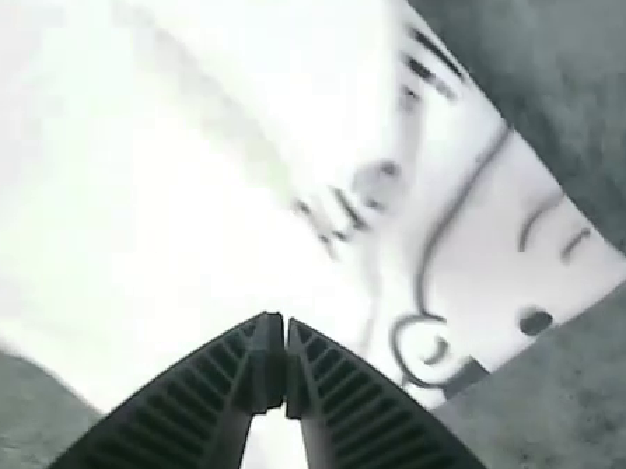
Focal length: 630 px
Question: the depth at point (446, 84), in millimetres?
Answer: 162

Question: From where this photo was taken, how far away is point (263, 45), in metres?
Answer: 0.160

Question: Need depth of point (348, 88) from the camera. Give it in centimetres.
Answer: 16.3

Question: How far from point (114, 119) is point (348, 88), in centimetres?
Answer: 6.4

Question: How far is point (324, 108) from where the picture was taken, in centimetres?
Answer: 16.6

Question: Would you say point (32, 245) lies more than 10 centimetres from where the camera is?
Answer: Yep

